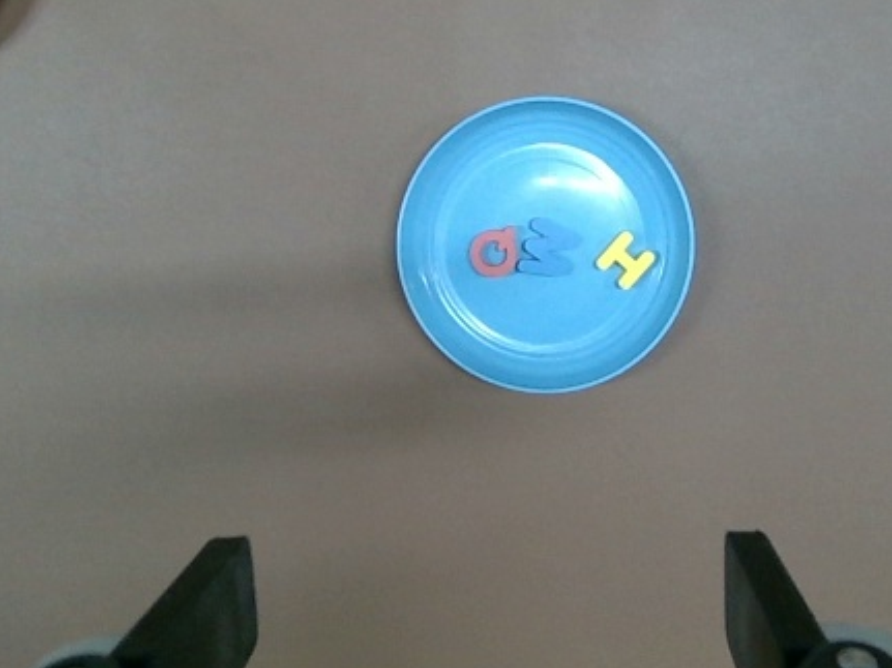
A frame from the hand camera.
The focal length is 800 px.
Along the tool axis, the blue plate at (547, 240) sits beyond the tool tip by 388 millimeters.
With the gripper as reference, the blue plate sits to the right.
